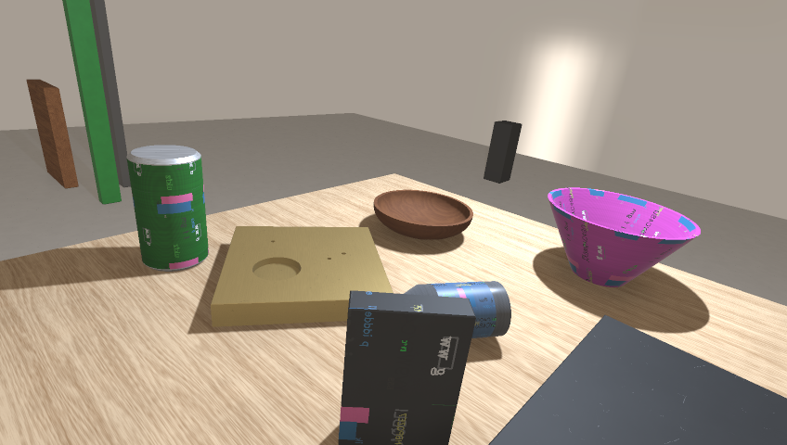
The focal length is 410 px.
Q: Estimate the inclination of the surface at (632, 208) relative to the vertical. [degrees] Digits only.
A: 29
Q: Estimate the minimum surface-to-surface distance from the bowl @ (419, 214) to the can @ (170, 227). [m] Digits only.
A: 0.213
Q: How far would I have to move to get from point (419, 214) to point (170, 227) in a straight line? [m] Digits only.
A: 0.349
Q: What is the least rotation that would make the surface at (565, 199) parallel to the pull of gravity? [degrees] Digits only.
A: 29
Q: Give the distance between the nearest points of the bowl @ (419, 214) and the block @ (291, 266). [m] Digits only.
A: 0.025
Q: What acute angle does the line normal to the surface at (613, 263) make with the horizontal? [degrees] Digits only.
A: 30
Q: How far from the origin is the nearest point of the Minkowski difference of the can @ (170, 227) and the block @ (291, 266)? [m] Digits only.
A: 0.026
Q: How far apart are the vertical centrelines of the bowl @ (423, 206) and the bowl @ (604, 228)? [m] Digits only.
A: 0.244
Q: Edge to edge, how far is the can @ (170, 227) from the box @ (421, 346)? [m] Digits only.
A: 0.256
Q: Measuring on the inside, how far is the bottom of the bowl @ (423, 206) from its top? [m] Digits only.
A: 0.036
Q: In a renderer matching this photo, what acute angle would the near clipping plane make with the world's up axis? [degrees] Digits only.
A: 23
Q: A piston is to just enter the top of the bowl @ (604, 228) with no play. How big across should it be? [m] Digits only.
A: 0.160
